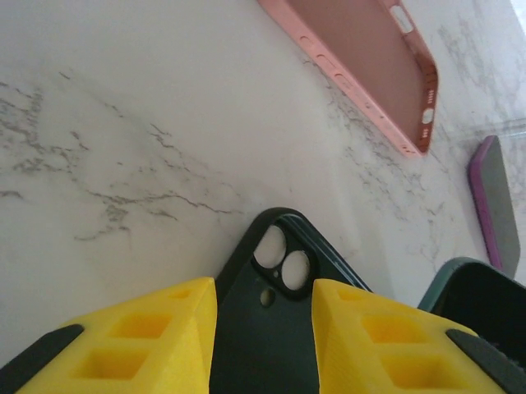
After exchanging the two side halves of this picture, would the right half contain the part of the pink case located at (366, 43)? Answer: No
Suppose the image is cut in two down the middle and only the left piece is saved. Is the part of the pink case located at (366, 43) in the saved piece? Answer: No
